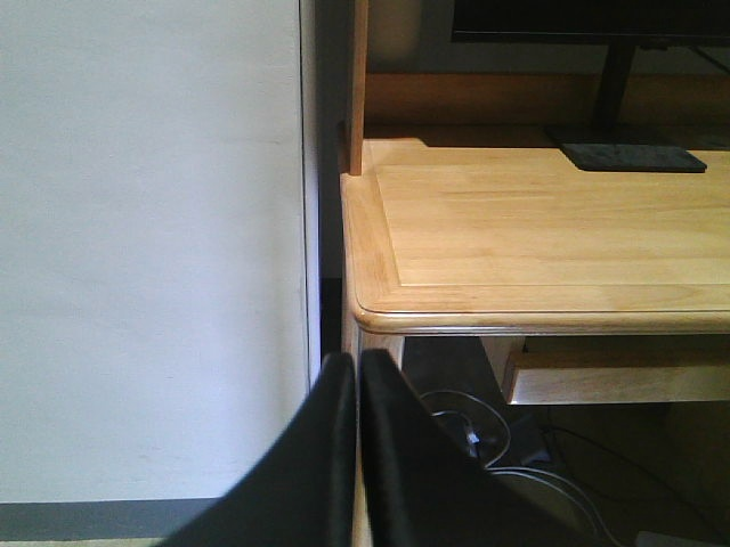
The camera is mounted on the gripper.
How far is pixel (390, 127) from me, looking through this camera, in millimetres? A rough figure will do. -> 901 mm
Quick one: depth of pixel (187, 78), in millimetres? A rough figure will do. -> 647 mm
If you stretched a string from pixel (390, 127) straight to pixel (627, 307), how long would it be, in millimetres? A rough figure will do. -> 513 mm
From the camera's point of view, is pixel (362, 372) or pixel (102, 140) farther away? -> pixel (102, 140)
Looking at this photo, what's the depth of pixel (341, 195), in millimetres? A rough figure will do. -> 655 mm
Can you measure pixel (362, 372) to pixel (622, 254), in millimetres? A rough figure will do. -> 527 mm
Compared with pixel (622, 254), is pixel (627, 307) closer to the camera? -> yes
